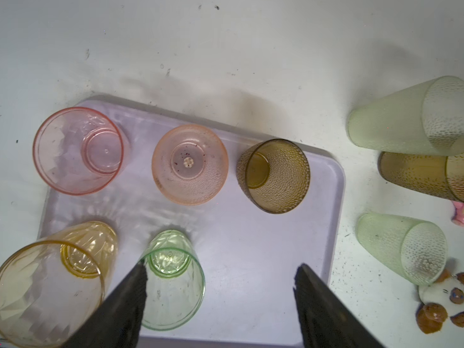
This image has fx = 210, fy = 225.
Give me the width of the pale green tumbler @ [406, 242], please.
6.6 centimeters

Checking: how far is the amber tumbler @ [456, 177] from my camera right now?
28.8 centimeters

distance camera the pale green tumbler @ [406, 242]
25.6 centimeters

